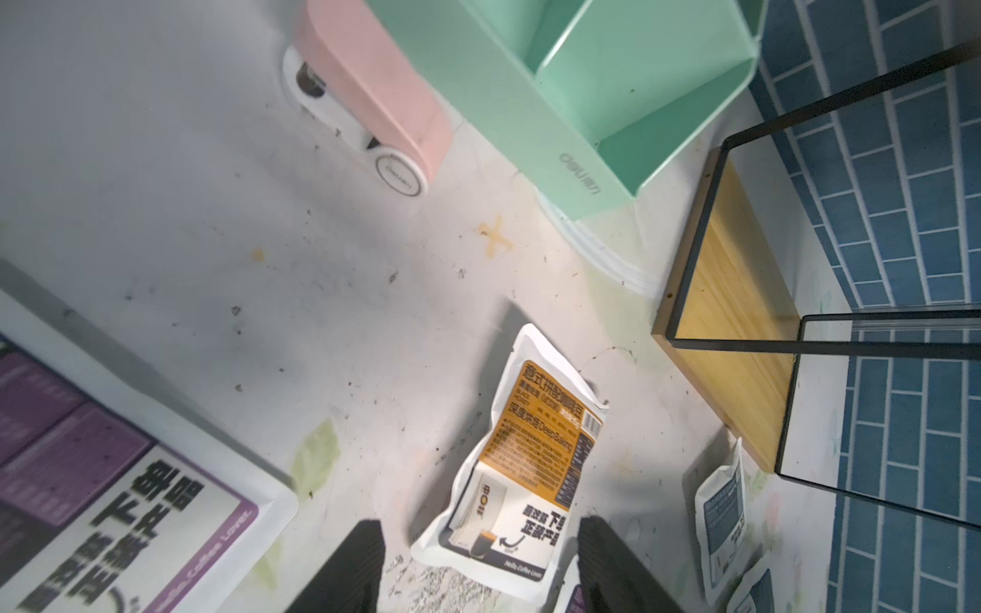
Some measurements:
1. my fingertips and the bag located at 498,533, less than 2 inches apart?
no
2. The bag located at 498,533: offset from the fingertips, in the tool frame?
0.4 inches right; 3.1 inches down; 2.0 inches forward
